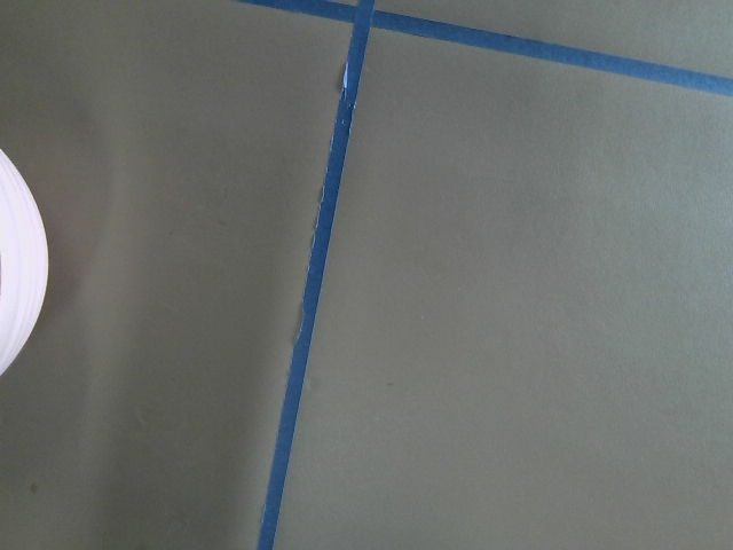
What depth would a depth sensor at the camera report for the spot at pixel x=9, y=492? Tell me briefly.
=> The spot at pixel x=9, y=492 sits 346 millimeters from the camera.
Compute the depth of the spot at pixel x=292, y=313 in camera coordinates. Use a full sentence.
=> In camera coordinates, the spot at pixel x=292, y=313 has a depth of 337 millimeters.
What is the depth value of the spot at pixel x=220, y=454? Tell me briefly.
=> The depth of the spot at pixel x=220, y=454 is 345 millimeters.
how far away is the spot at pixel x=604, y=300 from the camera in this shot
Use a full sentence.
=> The distance from the camera to the spot at pixel x=604, y=300 comes out to 337 millimeters.
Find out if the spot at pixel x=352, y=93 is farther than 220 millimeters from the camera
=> yes
